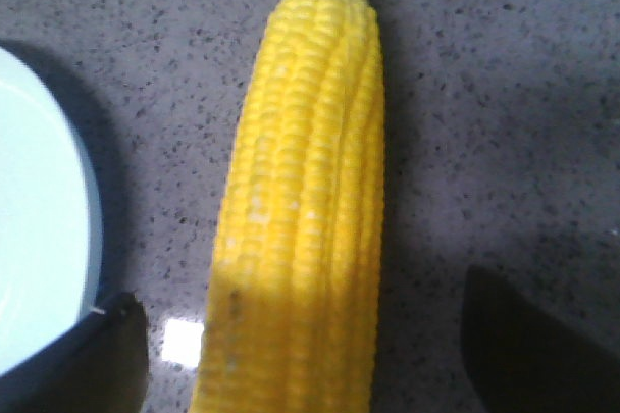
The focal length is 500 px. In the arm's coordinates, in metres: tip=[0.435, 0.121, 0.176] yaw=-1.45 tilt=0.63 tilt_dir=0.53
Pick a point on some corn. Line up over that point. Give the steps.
Corn: at (286, 368)
Going straight down, the gripper lands at: (321, 323)
Offset right in the image ≈ -0.009 m
Offset up in the image ≈ -0.010 m
Image right, in the arm's axes = (cos(yaw), sin(yaw)) = (cos(-1.45), sin(-1.45)) = (0.121, -0.993)
Image up, in the arm's axes = (-sin(yaw), cos(yaw)) = (0.993, 0.121)
Move = offset right × image right + offset up × image up = -0.009 × (0.121, -0.993) + (-0.010) × (0.993, 0.121) = (-0.011, 0.008) m
New position = tip + move = (0.435, 0.121) + (-0.011, 0.008) = (0.424, 0.129) m
Distance to move = √((-0.011)² + 0.008²) = 0.014 m
Lined up already (within 0.02 m)? 0.014 < 0.02, so yes
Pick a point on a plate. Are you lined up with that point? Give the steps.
Plate: at (37, 195)
Going straight down, the gripper lands at: (321, 323)
Offset right in the image ≈ -0.130 m
Offset up in the image ≈ 0.050 m
Image right, in the arm's axes = (cos(yaw), sin(yaw)) = (cos(-1.45), sin(-1.45)) = (0.121, -0.993)
Image up, in the arm's axes = (-sin(yaw), cos(yaw)) = (0.993, 0.121)
Move = offset right × image right + offset up × image up = -0.130 × (0.121, -0.993) + 0.050 × (0.993, 0.121) = (0.034, 0.135) m
New position = tip + move = (0.435, 0.121) + (0.034, 0.135) = (0.469, 0.256) m
Distance to move = √(0.034² + 0.135²) = 0.139 m
Lined up (within 0.02 m)? 0.139 ≥ 0.02, so no
